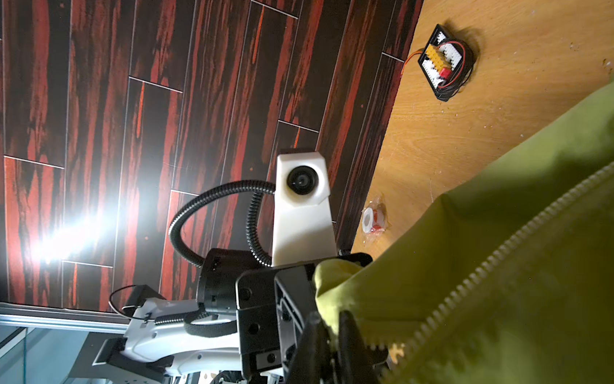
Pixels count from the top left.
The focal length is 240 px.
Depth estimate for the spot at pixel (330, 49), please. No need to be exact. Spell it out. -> Six hundred eight millimetres.
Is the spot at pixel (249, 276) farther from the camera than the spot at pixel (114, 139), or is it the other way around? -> The spot at pixel (114, 139).
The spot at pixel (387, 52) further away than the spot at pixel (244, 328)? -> Yes.
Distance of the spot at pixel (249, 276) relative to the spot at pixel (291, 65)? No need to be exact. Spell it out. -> Five hundred sixty-four millimetres.
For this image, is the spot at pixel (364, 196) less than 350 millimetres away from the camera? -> No.
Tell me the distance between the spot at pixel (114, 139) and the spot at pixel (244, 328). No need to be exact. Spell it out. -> Six hundred forty millimetres.
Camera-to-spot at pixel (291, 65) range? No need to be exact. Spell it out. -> Six hundred eight millimetres.
